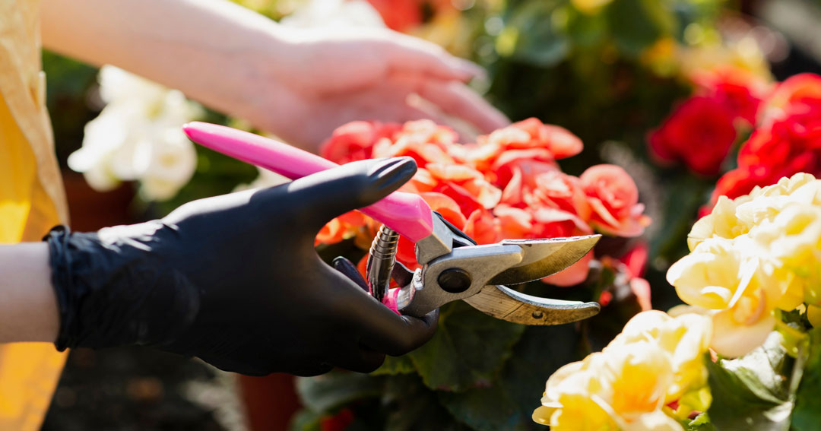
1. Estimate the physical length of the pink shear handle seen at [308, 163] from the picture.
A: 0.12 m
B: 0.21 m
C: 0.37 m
A
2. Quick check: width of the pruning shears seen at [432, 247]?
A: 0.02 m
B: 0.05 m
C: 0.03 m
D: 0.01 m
B
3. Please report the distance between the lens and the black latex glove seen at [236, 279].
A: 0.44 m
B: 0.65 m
A
